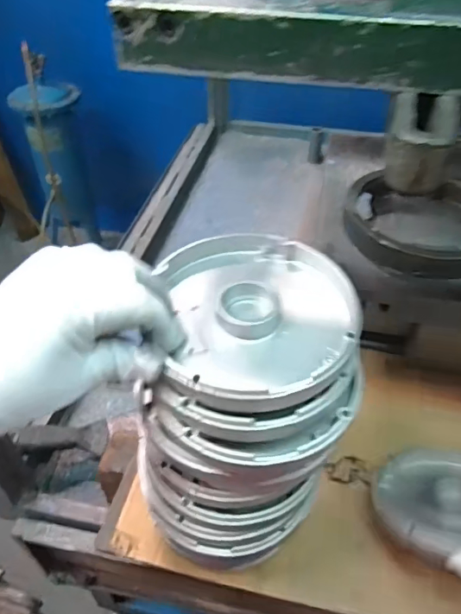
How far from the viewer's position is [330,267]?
343 millimetres

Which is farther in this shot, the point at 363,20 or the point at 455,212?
the point at 455,212

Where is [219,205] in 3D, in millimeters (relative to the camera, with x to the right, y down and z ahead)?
(-23, -225, 1086)

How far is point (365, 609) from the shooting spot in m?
0.427

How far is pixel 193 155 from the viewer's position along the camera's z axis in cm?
119.9

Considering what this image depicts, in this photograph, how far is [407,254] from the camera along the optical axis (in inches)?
18.59

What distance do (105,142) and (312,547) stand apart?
1.623m

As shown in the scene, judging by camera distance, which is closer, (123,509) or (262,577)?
(262,577)

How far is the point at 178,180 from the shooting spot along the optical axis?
111.9 cm

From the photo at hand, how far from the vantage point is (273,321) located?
325 millimetres

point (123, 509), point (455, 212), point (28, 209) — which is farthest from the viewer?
point (28, 209)

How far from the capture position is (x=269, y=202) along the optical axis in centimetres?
107.3

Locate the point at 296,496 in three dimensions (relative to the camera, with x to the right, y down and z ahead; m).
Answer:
(0.048, 0.138, 0.365)

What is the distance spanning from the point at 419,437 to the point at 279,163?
0.809 meters

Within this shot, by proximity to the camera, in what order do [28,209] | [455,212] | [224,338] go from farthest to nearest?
[28,209] > [455,212] > [224,338]

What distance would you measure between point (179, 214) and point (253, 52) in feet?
2.720

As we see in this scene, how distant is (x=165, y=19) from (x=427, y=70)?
0.143 m

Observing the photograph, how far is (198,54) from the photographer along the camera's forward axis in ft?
0.902

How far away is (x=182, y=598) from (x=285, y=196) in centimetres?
77.1

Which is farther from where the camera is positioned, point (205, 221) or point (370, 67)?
point (205, 221)

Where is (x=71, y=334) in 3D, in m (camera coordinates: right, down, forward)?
(-0.082, 0.014, 0.258)

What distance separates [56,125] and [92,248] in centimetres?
140.1

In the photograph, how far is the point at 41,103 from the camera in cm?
145.4
